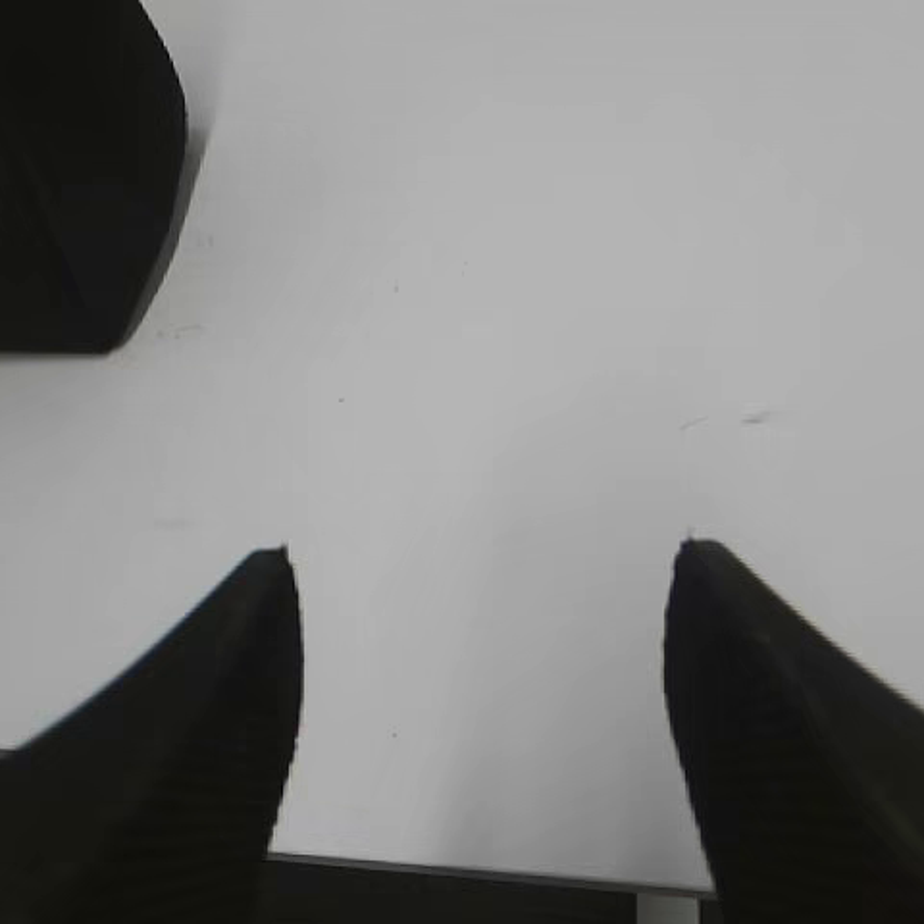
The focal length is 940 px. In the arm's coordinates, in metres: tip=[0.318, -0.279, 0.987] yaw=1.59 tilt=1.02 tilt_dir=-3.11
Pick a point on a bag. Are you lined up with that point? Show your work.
Bag: at (12, 174)
Where the gripper would land if lowered straight down: (490, 887)
Offset right in the image ≈ -0.168 m
Offset up in the image ≈ 0.221 m
Image right, in the arm's axes = (cos(yaw), sin(yaw)) = (cos(1.59), sin(1.59)) = (-0.019, 1.000)
Image up, in the arm's axes = (-sin(yaw), cos(yaw)) = (-1.000, -0.019)
Move = offset right · image right + offset up · image up = -0.168 · (-0.019, 1.000) + 0.221 · (-1.000, -0.019) = (-0.218, -0.172) m
Target = tip + move = (0.318, -0.279) + (-0.218, -0.172) = (0.100, -0.451) m
Distance to move = √((-0.218)² + (-0.172)²) = 0.278 m
Lined up (within 0.02 m)? 0.278 ≥ 0.02, so no
